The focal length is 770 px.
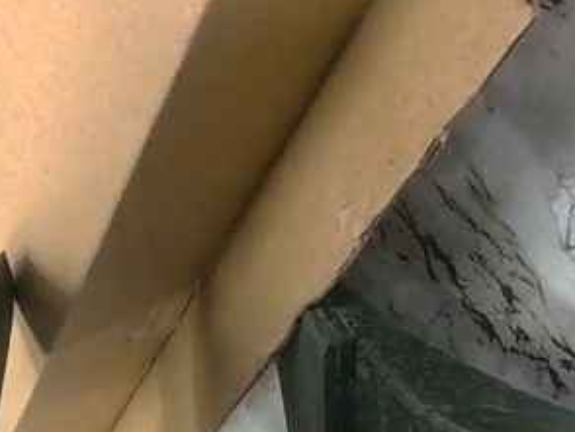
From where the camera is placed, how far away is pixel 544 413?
78mm

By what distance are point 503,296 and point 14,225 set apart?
0.290 feet

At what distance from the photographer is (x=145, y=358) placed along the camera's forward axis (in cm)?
16.6

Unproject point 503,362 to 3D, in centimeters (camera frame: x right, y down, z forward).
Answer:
(3.4, 2.3, 13.0)

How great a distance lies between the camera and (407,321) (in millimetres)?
141

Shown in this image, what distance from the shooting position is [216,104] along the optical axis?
0.110 metres

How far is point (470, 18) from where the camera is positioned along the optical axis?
9.7 centimetres

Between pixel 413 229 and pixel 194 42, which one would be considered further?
pixel 413 229

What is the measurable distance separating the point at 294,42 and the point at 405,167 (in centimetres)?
2.3

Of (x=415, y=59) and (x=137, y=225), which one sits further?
(x=137, y=225)

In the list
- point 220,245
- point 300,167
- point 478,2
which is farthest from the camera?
point 220,245

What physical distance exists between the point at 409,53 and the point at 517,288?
43mm

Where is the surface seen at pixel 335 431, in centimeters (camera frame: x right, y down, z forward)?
(0.6, 2.7, 10.2)

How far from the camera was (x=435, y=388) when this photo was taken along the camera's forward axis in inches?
3.41

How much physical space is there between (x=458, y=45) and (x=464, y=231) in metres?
0.039

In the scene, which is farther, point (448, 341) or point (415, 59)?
point (448, 341)

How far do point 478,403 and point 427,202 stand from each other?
54 mm

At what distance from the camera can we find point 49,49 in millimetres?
124

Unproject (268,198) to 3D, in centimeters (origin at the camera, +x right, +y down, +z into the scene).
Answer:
(-0.3, -0.3, 13.2)

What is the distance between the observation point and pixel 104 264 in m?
0.128

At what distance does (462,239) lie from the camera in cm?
12.9

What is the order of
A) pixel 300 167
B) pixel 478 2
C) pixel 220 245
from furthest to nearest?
pixel 220 245, pixel 300 167, pixel 478 2

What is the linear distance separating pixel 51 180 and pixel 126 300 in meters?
0.027
